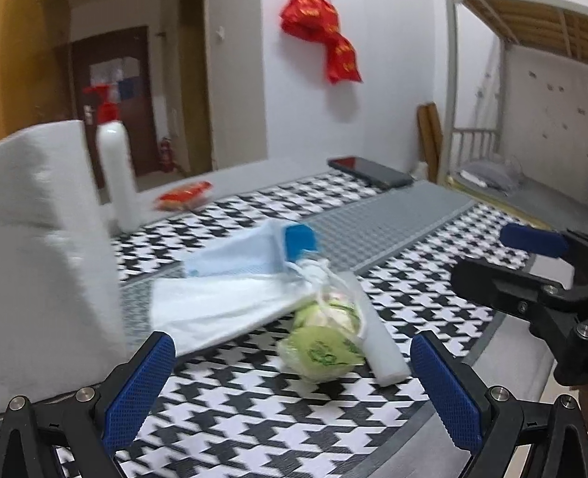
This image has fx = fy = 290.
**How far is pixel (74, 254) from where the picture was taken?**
Maybe 12 centimetres.

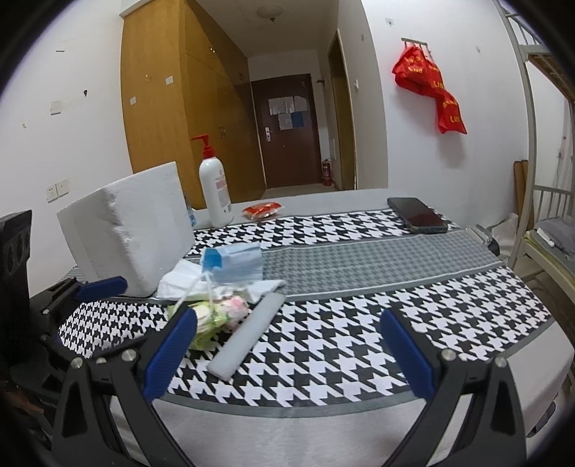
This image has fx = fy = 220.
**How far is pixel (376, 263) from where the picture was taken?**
Maybe 27 centimetres.

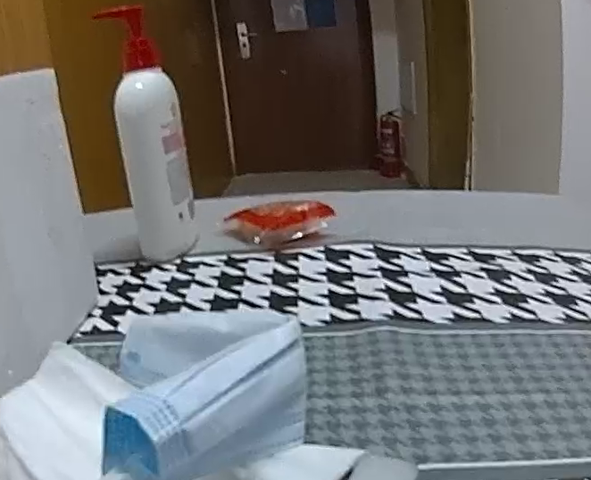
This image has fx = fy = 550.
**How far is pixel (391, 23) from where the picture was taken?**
Maybe 362 centimetres.

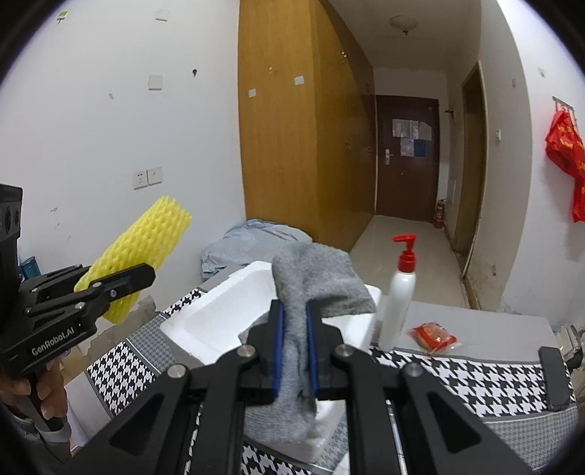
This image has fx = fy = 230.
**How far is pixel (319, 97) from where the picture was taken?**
Maybe 124 centimetres.

